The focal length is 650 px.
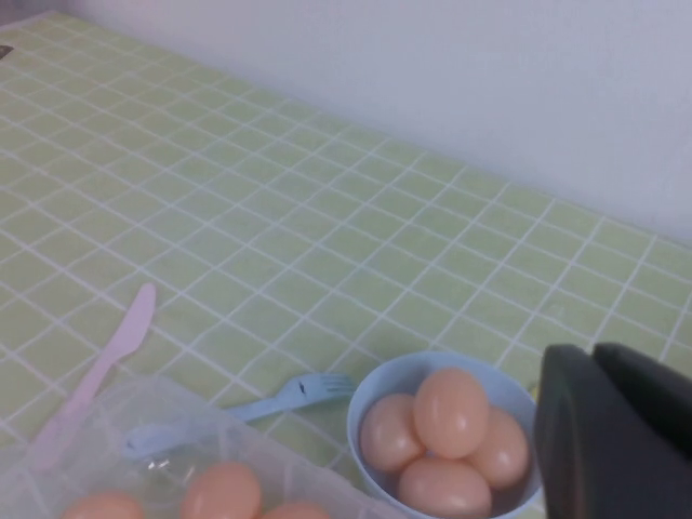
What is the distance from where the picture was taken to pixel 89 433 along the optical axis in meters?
0.394

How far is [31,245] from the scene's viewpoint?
0.587 metres

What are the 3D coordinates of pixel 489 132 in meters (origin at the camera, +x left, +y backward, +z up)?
(-0.157, -0.675, 0.139)

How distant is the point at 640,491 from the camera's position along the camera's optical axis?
0.073 m

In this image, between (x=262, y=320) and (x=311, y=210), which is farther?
(x=311, y=210)

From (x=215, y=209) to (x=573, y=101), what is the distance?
0.350 metres

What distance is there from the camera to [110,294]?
0.540 m

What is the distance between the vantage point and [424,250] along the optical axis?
23.46 inches

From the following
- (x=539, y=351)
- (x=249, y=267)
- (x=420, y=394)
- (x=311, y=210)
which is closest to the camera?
(x=420, y=394)

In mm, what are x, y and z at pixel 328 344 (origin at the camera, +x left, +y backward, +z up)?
(7, -503, -60)

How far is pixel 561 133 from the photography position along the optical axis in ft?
2.066

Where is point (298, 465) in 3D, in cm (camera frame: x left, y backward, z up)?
(2.1, -36.3, -11.0)

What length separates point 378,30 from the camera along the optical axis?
688mm

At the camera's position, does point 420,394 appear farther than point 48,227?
No

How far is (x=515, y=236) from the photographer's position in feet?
2.016

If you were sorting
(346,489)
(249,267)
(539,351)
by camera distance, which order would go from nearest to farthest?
(346,489), (539,351), (249,267)

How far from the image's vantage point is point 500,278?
0.568 meters

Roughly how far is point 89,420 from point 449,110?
18.65 inches

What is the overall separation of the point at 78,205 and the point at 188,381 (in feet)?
0.850

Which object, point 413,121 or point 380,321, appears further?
point 413,121

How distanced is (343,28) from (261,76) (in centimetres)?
15.9

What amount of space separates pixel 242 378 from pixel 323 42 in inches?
16.99

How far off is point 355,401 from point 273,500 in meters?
0.076
